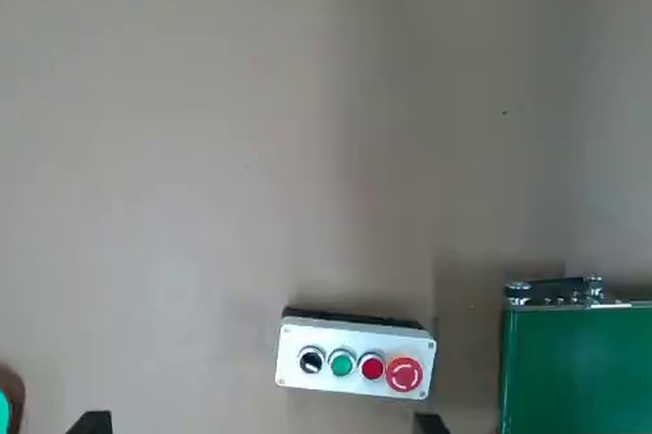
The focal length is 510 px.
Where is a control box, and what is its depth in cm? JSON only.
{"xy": [357, 354], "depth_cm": 55.4}
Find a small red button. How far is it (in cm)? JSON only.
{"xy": [403, 374], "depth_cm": 53.9}
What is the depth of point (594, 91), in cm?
57.7
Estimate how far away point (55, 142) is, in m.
0.58
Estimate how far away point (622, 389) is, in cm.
56.8
